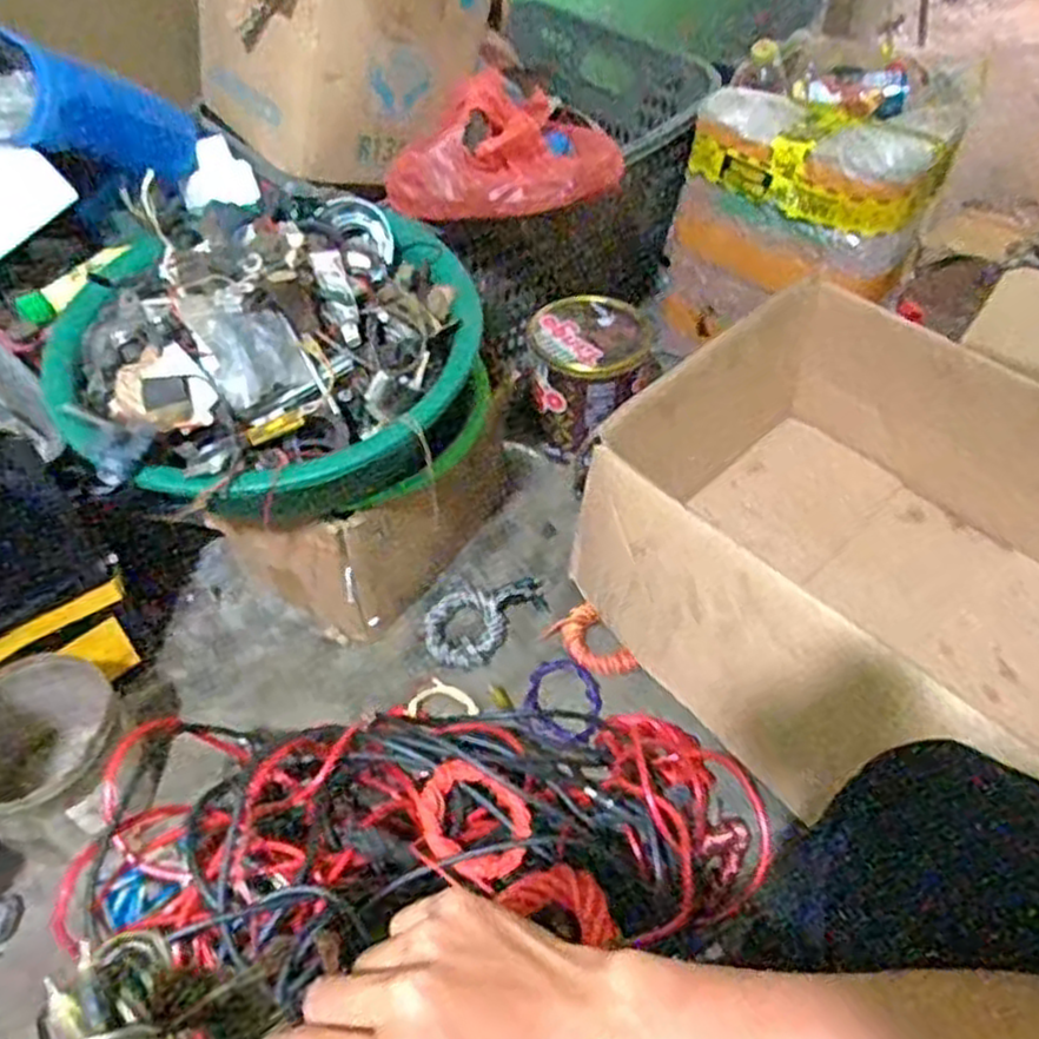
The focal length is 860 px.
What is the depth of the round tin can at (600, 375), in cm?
105.9
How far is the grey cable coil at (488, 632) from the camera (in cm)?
92.0
